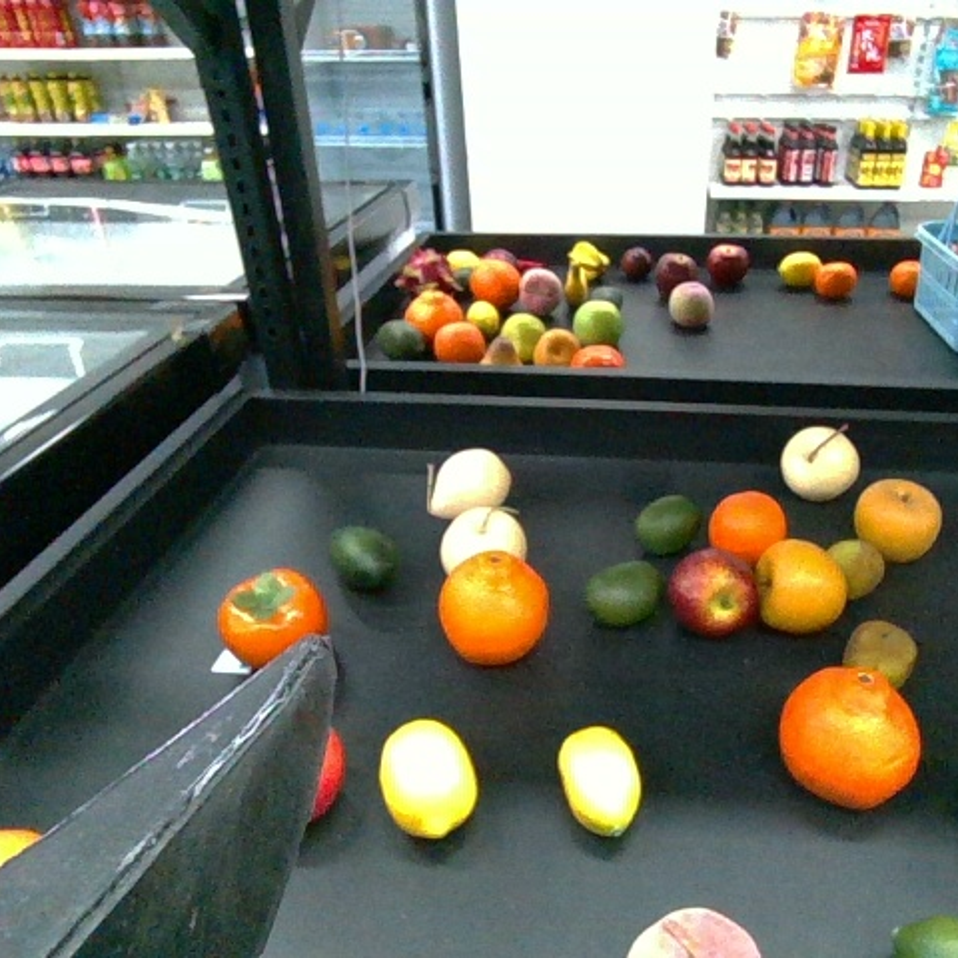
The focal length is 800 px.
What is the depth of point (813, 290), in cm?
160.8
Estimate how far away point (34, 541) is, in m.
0.748
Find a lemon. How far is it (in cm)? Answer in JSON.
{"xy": [599, 777], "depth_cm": 56.2}
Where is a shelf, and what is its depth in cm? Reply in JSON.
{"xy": [168, 537], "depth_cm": 86.0}
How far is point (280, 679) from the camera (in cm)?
8.8
